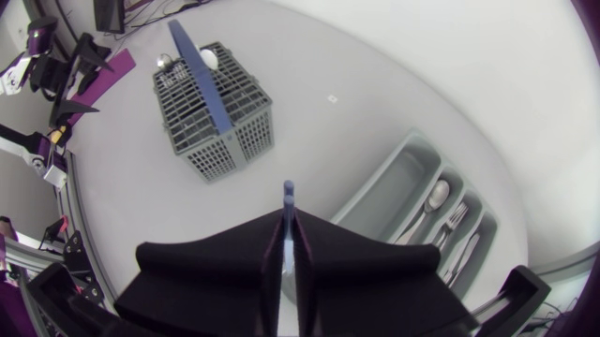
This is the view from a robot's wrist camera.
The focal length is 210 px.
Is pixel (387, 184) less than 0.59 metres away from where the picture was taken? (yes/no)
Yes.
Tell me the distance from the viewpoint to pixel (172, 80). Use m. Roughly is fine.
Roughly 0.31 metres.
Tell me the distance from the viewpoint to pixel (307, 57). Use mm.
Around 505 millimetres.
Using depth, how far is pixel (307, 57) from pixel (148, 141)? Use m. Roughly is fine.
About 0.43 metres.
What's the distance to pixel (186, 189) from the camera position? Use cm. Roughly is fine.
35 centimetres.
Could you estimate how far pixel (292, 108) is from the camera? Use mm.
About 427 millimetres.
